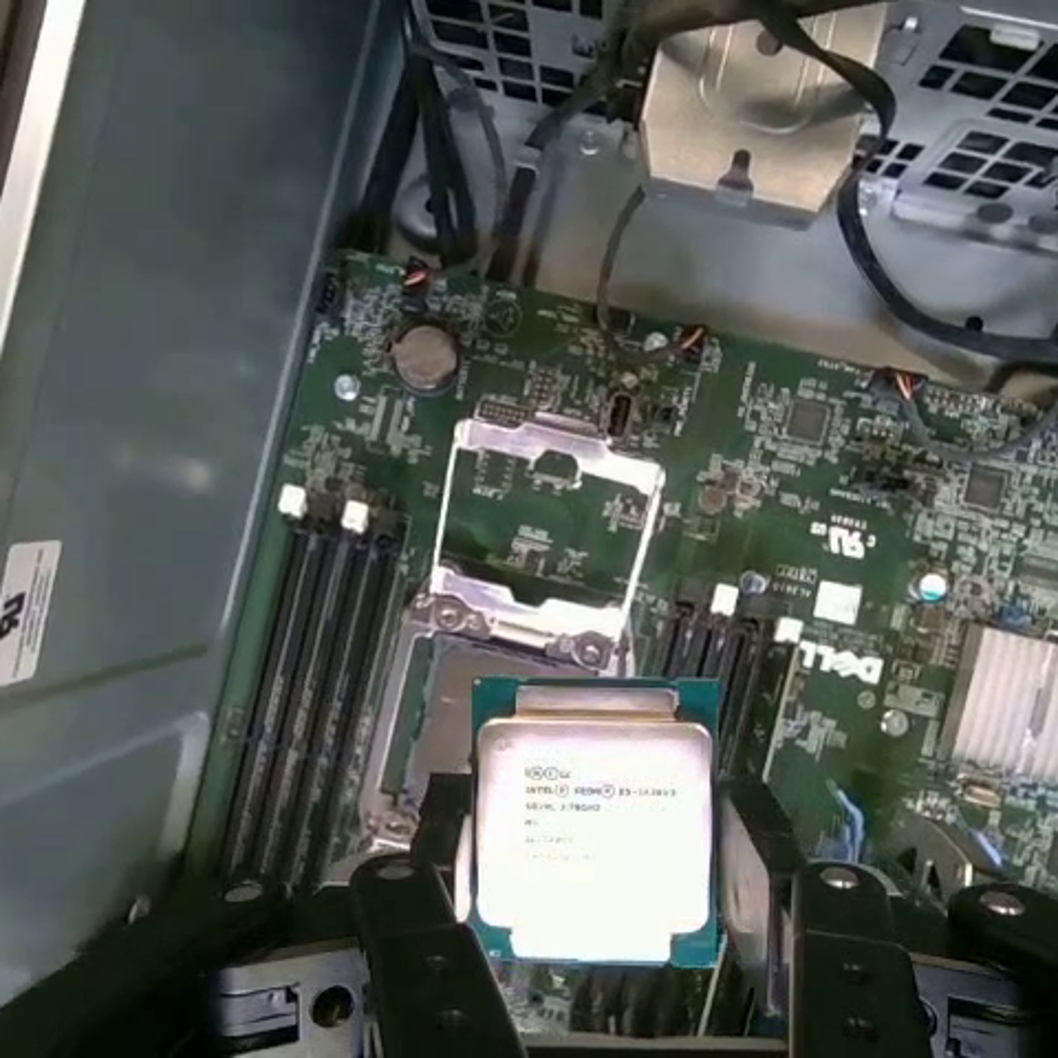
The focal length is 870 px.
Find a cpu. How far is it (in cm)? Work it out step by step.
Location: (598, 821)
Edges: (587, 679), (587, 962)
Size in the image = 962 - 679 = 283 px
Real size ≈ 5.0 cm
Depth = focal length × real size / size in the image = 870 × 5.0 / 283 = 15.4 cm
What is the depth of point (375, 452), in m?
0.283
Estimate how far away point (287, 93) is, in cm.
22.7
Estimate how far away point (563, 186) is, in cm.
29.5
